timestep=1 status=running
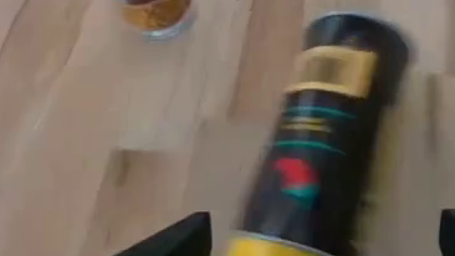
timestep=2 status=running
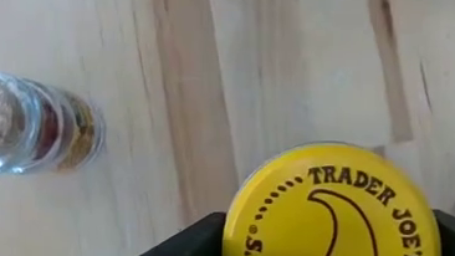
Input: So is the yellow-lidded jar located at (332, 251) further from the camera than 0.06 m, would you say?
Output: Yes
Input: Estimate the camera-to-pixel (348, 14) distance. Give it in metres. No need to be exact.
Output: 0.20 m
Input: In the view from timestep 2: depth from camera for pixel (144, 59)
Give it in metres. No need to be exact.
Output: 0.21 m
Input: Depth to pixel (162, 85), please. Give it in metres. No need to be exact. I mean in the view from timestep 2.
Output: 0.21 m
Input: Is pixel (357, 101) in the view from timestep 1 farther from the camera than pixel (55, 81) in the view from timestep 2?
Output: No
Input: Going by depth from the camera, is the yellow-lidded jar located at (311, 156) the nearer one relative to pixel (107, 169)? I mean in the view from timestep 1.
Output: Yes
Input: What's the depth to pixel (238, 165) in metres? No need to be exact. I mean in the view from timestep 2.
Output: 0.20 m
